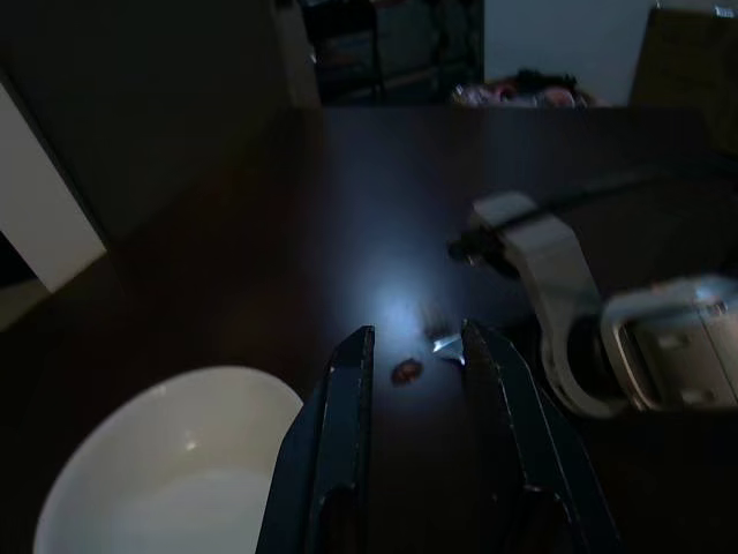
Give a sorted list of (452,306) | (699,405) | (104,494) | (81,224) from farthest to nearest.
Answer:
(81,224)
(452,306)
(104,494)
(699,405)

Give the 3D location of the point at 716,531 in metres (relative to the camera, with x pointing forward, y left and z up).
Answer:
(0.230, -0.169, -0.125)

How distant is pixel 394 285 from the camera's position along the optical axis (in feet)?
1.402

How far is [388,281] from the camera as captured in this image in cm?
43.4

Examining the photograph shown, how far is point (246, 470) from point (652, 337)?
9.70 inches

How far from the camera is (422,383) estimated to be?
334 mm

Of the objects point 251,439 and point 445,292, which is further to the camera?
point 445,292

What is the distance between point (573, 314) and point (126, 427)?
283mm

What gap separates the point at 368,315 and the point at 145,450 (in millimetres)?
191

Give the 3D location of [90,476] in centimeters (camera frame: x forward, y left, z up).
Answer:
(27.5, 16.6, -11.8)

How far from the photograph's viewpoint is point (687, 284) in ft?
0.738

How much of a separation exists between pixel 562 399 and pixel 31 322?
0.495m

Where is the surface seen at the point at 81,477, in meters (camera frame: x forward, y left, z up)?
(0.272, 0.169, -0.118)

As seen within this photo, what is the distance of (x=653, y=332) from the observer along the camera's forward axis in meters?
0.221

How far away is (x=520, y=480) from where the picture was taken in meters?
0.068

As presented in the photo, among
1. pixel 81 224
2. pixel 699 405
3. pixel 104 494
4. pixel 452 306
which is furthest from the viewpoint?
pixel 81 224

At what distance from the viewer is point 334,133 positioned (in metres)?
0.789

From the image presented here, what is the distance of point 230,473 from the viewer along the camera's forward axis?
11.77 inches

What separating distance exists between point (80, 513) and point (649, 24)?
1.299 meters

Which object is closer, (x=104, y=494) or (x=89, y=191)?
(x=104, y=494)

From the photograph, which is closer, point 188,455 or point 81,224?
point 188,455

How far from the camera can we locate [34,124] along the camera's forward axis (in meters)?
0.786

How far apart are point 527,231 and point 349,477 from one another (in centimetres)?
22.6
